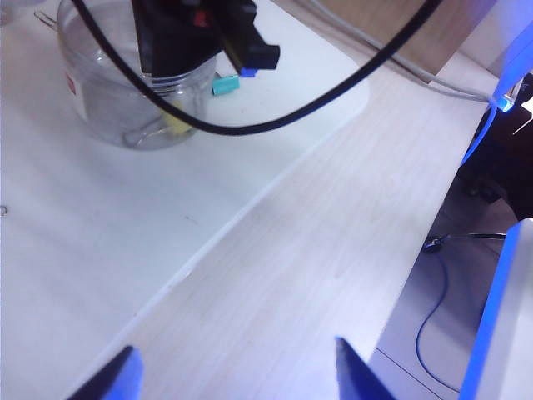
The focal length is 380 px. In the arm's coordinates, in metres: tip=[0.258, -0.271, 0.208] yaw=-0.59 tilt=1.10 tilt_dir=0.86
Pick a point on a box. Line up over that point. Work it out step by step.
Box: at (117, 100)
Going straight down, the gripper lands: below the image
Gap right in the image ≈ -0.074 m
Gap up in the image ≈ 0.168 m
Image right, in the arm's axes = (cos(yaw), sin(yaw)) = (cos(-0.59), sin(-0.59)) = (0.831, -0.556)
Image up, in the arm's axes = (-sin(yaw), cos(yaw)) = (0.556, 0.831)
Move = gap right · image right + gap up · image up = -0.074 · (0.831, -0.556) + 0.168 · (0.556, 0.831) = (0.032, 0.181) m
New position = tip + move = (0.258, -0.271) + (0.032, 0.181) = (0.290, -0.090) m
Distance to move = √(0.032² + 0.181²) = 0.184 m
Lined up already (within 0.02 m)? 0.184 ≥ 0.02, so no
